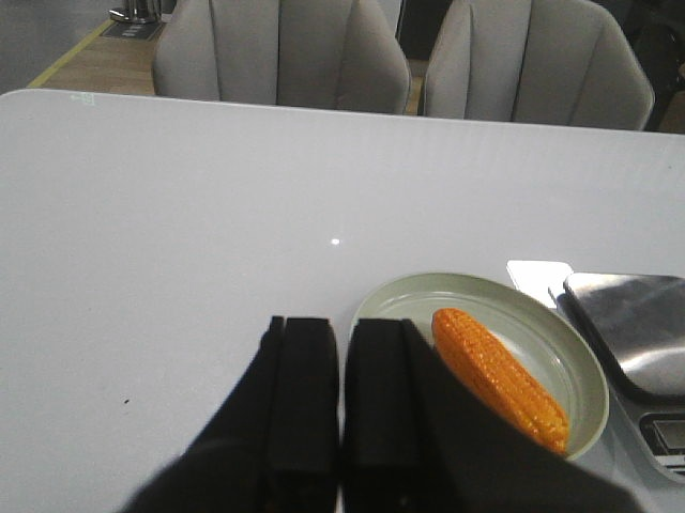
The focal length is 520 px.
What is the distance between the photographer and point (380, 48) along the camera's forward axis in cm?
103.3

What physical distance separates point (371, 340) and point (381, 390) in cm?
1.6

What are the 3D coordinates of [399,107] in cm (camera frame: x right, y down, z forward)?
(11.2, -25.0, 104.6)

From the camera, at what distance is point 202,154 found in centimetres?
69.2

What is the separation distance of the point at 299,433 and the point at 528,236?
57.7cm

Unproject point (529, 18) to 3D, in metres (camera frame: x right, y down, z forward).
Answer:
(0.401, -0.462, 1.141)

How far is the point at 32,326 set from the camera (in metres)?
0.425

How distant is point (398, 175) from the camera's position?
2.298 ft

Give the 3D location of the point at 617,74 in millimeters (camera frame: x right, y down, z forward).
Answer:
(564, -327, 1091)

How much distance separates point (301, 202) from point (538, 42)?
0.799m

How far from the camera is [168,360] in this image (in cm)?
41.1

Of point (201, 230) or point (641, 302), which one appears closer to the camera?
point (641, 302)

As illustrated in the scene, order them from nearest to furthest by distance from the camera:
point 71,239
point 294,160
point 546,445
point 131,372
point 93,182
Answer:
point 546,445
point 131,372
point 71,239
point 93,182
point 294,160

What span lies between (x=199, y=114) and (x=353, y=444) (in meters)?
0.771

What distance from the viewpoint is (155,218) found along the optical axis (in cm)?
56.4

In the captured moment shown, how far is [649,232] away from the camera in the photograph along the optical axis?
0.649 meters

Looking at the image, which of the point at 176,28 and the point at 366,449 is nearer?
the point at 366,449

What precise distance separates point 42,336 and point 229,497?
0.424 metres

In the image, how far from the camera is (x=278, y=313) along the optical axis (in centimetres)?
46.6

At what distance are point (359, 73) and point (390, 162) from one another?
0.402 meters

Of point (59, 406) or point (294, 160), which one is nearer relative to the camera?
point (59, 406)

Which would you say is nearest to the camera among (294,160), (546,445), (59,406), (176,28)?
(546,445)

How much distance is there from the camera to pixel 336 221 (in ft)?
1.957
